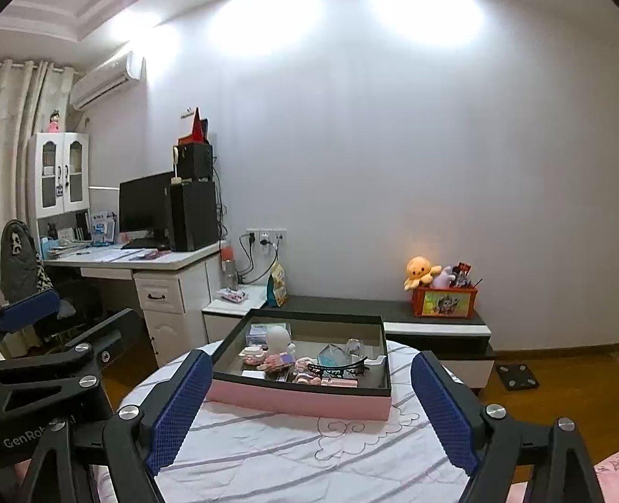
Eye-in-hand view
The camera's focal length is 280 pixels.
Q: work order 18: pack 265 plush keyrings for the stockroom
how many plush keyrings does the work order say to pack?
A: it says to pack 265 plush keyrings.
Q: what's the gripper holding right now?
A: it isn't holding anything.
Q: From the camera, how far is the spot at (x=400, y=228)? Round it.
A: 5 feet
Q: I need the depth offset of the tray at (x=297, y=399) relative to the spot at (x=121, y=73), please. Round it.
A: -4 feet
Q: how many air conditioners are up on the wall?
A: just one
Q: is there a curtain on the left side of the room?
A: yes, there's a light-coloured curtain there.
